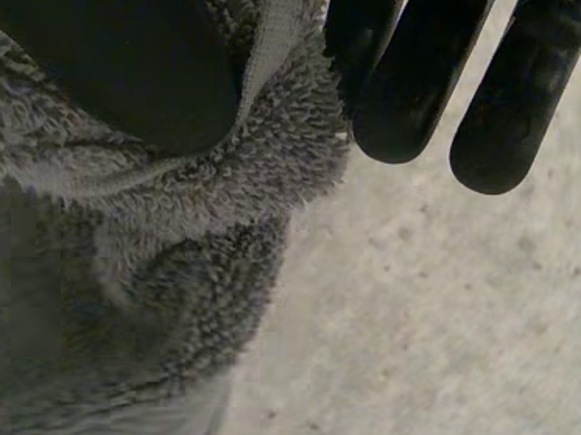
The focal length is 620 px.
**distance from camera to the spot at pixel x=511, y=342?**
0.52m from the camera.

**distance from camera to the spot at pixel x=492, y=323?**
0.52m from the camera.

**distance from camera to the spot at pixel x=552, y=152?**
0.53m from the camera.

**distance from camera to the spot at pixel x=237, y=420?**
0.56m from the camera.

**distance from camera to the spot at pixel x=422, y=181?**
0.56m from the camera.

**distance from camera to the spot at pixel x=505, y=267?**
0.53m from the camera.

